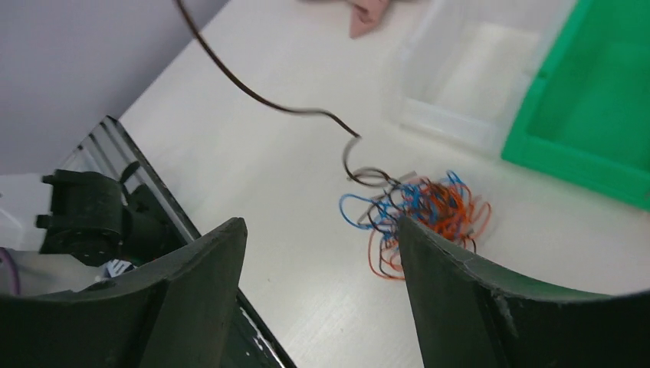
The forward distance from the fingertips along the gripper's pointing direction to the white bin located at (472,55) is 279 mm.
